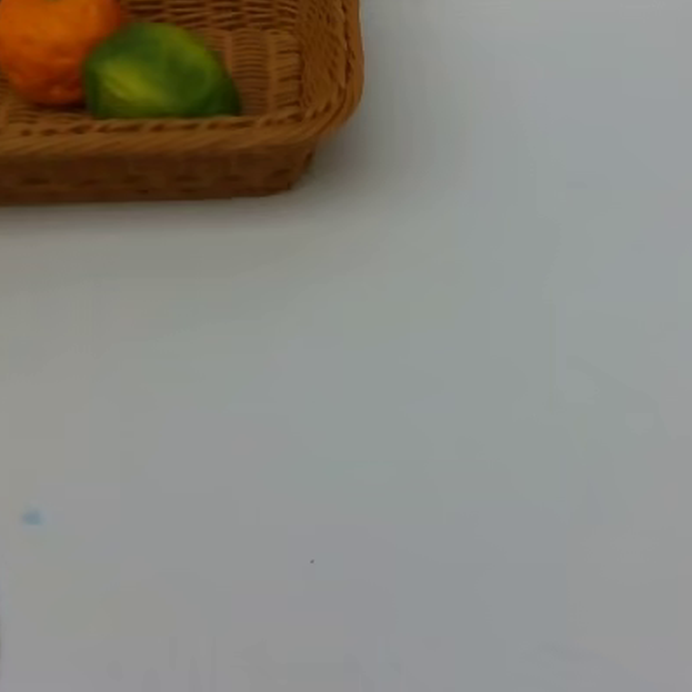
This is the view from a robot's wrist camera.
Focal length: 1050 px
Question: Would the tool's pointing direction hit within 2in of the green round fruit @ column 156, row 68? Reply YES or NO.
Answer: NO

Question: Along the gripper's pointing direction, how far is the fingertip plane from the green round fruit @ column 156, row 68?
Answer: It's 40.8cm.

